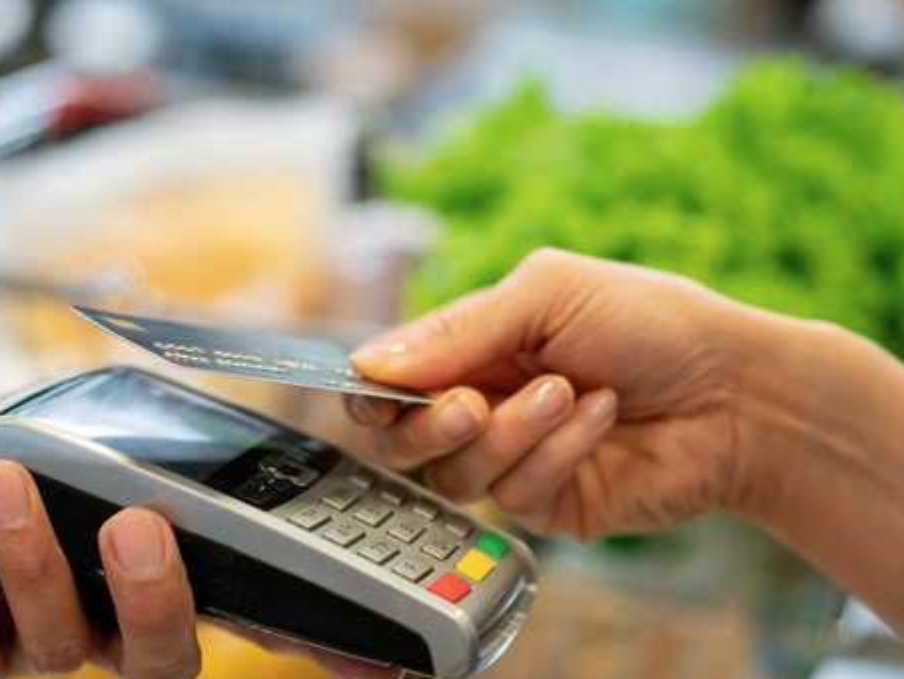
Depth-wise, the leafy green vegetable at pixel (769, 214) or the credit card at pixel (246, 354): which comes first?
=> credit card
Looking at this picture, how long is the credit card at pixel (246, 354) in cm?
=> 8.9
